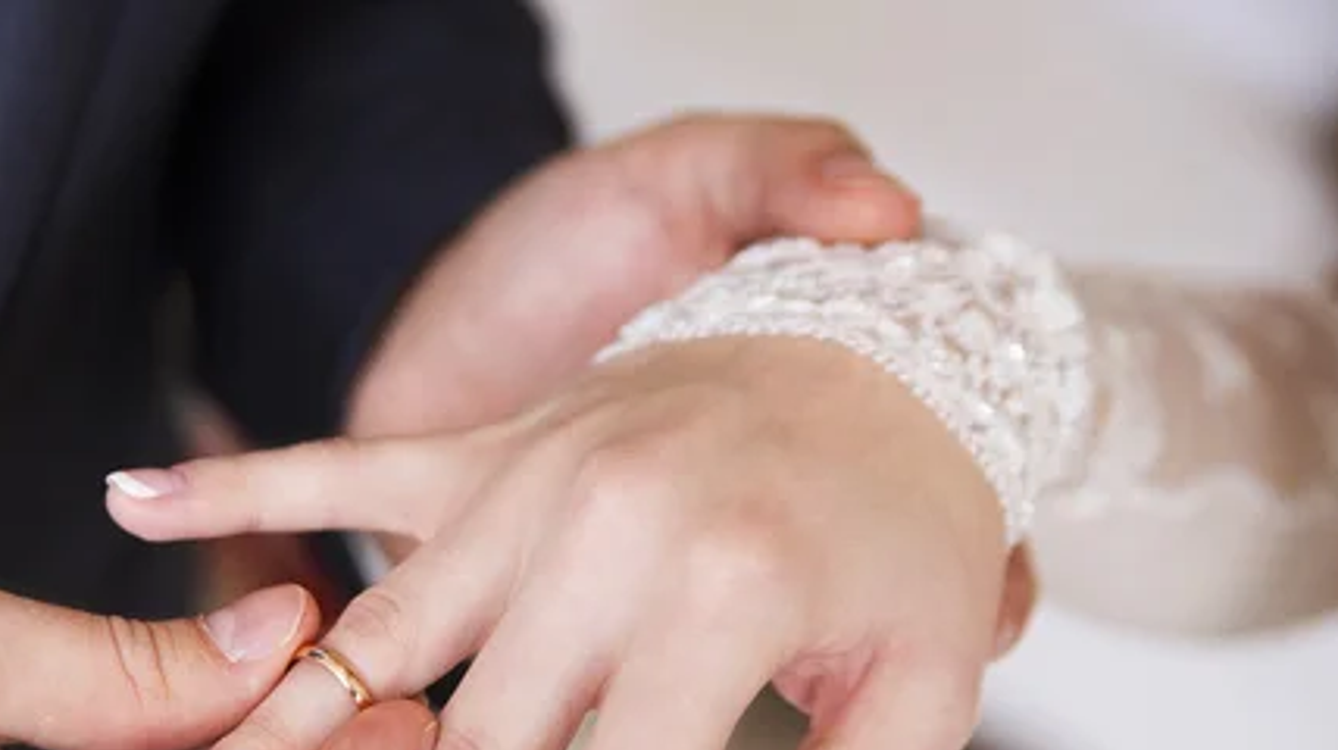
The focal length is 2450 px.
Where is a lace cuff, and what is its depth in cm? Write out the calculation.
Pixel: (923, 339)
Opposite edges: (698, 282), (1086, 389)
Span in pixels = √((1086 - 698)² + (389 - 282)²) = 402 px
Real span ≈ 7.9 cm
Depth = focal length · real span / span in pixels = 2450 · 7.9 / 402 = 48.1 cm
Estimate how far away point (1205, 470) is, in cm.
57.3
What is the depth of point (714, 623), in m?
0.427
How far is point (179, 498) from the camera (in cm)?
43.1
